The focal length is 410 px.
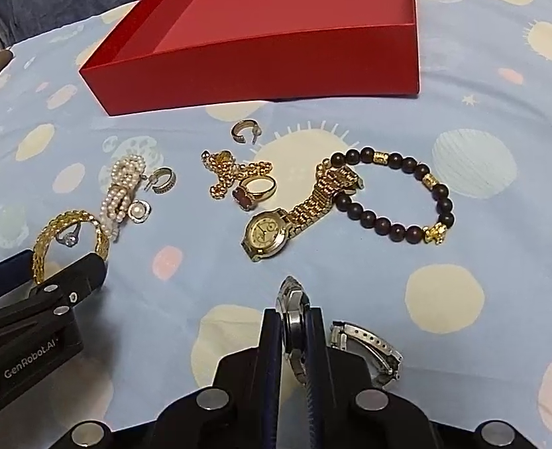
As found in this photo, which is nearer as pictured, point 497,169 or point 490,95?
point 497,169

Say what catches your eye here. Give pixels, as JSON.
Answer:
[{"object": "silver watch", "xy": [294, 314]}]

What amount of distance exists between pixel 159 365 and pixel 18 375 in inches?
2.76

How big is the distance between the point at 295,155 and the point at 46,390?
7.59 inches

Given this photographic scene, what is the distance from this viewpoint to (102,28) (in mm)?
427

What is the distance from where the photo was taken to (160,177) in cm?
24.8

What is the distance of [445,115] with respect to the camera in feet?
0.713

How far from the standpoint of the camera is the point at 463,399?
0.137 m

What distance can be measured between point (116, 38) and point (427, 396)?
335mm

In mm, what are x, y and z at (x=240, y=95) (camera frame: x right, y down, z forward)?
(-24, -85, 260)

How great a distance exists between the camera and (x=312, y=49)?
0.217m

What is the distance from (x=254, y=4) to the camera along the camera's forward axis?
13.81 inches

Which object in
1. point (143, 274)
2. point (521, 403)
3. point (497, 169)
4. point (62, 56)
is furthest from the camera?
point (62, 56)

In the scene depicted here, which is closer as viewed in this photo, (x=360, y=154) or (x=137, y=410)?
(x=137, y=410)

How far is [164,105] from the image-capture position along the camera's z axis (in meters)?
0.282

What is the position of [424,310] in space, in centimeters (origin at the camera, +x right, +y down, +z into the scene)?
(6.2, 3.7, 16.2)

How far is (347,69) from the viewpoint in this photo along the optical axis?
0.223 m

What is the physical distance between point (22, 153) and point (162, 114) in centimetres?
15.3
